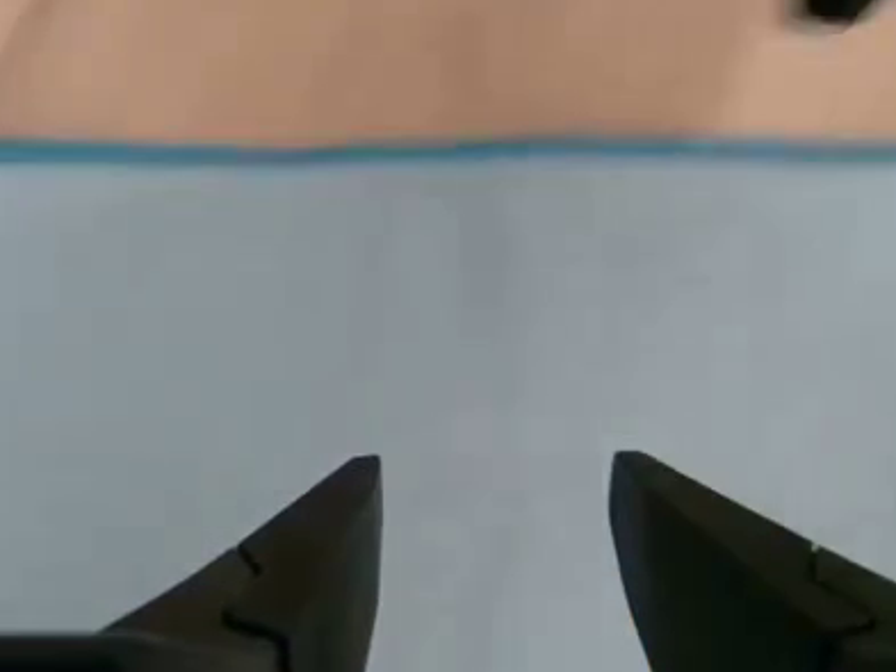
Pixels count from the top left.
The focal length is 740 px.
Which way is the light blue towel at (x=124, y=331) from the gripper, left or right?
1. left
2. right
1
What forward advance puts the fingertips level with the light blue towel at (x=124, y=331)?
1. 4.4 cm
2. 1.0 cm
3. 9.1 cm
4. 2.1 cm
3
